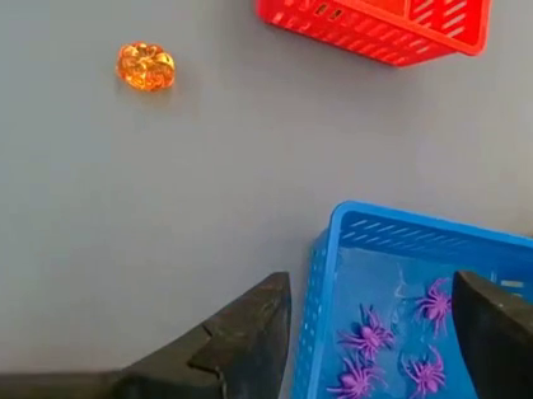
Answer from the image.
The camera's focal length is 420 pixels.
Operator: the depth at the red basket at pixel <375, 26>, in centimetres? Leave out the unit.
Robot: 19.1
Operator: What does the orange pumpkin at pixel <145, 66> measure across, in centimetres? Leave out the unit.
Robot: 2.4
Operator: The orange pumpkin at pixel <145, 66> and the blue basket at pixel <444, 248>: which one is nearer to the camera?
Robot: orange pumpkin
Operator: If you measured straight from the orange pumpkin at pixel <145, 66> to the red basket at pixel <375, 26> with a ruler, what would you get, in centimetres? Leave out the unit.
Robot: 10.5
